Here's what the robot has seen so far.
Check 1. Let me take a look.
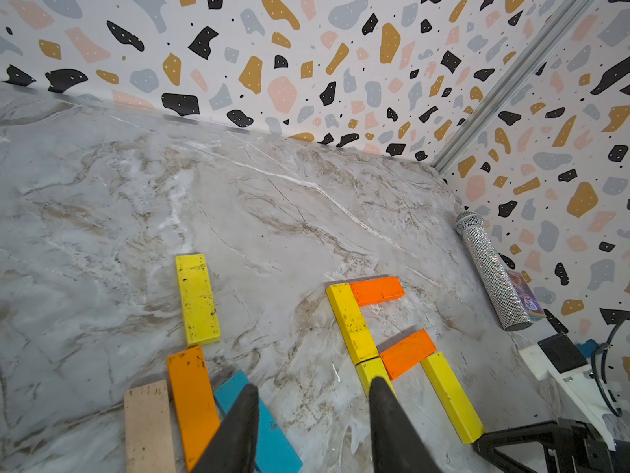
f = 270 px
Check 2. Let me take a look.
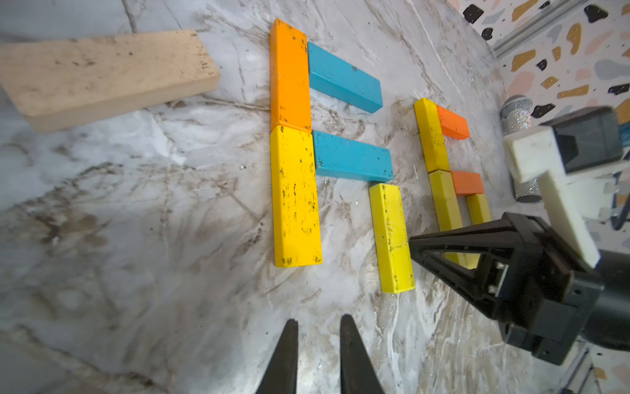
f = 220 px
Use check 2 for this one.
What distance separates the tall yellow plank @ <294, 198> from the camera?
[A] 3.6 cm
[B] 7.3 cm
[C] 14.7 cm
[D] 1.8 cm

C

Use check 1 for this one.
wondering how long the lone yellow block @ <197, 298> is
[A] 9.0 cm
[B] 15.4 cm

A

